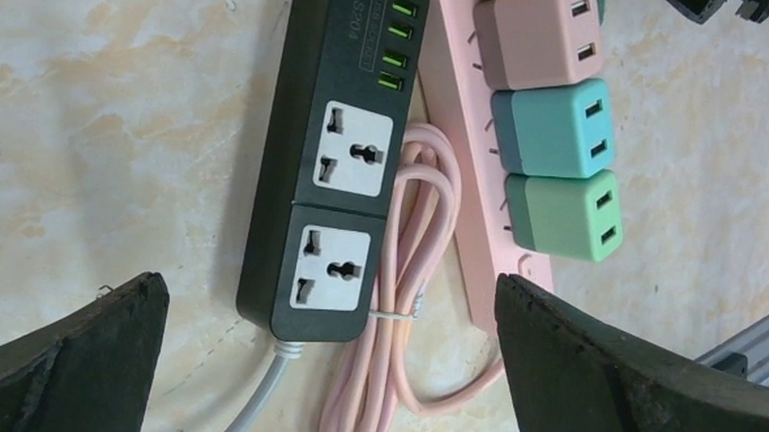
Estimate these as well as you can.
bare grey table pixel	Can't see any bare grey table.
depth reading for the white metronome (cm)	Not visible.
black power strip position in the image	(341, 150)
